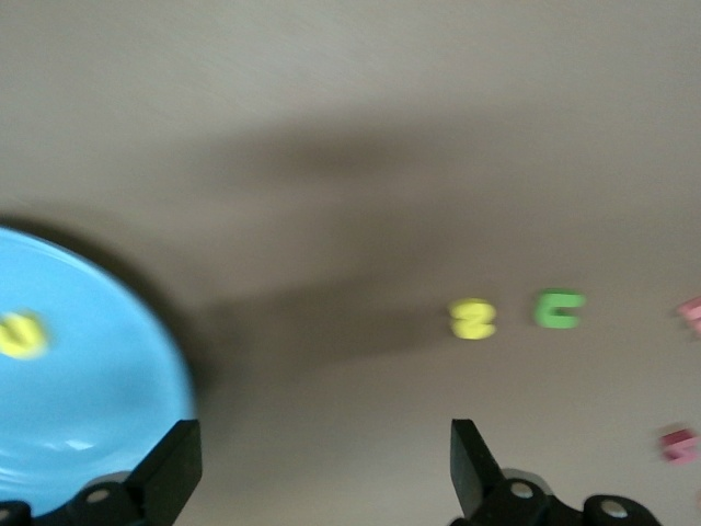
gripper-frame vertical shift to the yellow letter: Up: 20 millimeters
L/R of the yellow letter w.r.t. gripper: Left
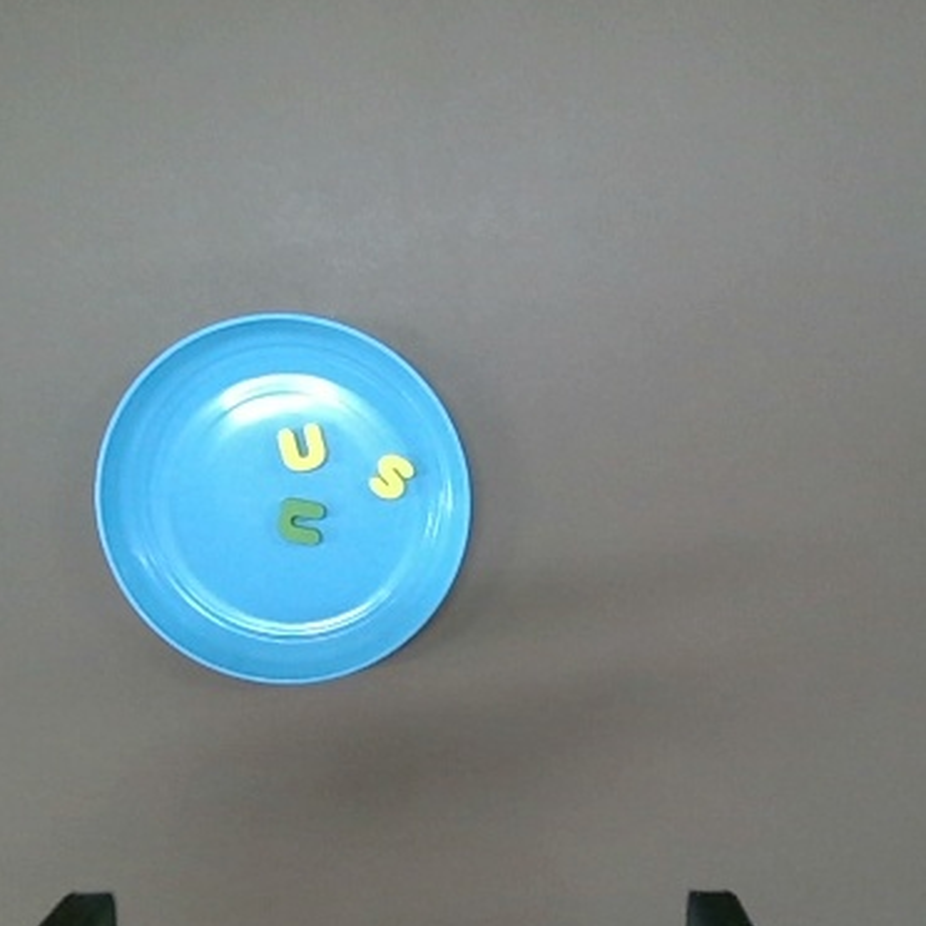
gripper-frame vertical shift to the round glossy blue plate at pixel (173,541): Up: 34 millimeters
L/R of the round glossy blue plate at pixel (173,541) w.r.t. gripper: Left
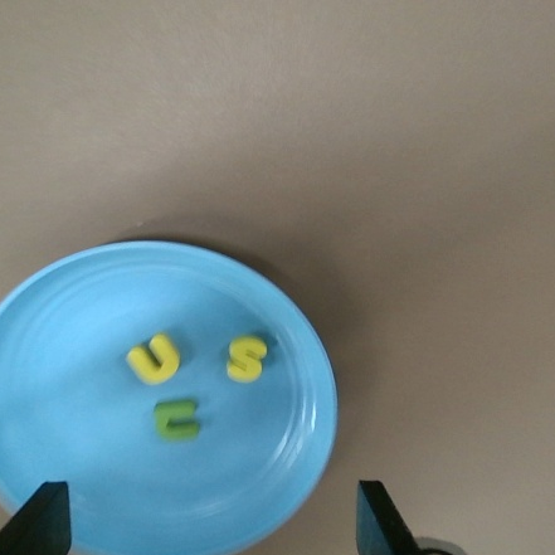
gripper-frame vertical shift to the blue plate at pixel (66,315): Up: 50 millimeters
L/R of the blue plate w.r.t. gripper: Left
